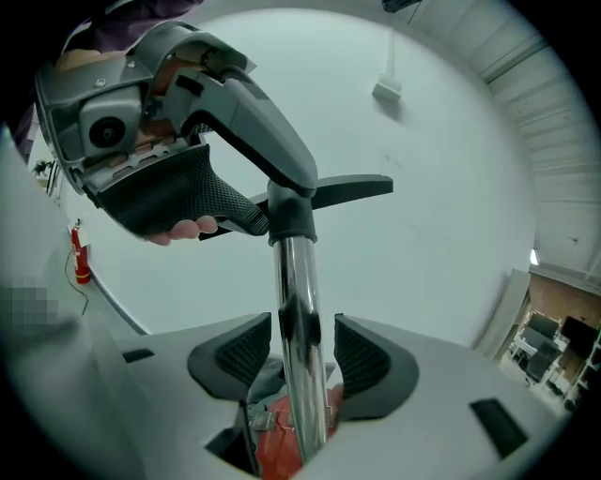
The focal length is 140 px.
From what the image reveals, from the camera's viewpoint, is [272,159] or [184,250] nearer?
[272,159]

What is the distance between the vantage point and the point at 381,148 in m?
0.314

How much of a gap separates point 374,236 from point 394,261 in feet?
0.331

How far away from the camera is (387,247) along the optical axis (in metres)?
0.353

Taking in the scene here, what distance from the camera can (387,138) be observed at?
30.8 centimetres

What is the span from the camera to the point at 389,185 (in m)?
0.160

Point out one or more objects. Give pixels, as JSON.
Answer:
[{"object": "chrome wand", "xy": [300, 347]}]

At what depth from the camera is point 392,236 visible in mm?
348

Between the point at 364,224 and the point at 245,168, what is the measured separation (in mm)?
343

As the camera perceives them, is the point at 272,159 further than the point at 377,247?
No

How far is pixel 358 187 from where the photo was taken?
15.6cm

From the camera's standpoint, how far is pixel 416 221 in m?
0.339

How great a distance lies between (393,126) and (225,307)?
28.70 inches

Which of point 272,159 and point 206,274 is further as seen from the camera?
point 206,274

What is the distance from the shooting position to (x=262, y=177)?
0.336 metres

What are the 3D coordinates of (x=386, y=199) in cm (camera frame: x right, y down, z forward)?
(22.6, -11.2, 33.4)

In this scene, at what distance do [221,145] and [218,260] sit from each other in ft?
1.058

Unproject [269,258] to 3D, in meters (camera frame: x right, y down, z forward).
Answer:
(-0.077, 0.042, 0.344)
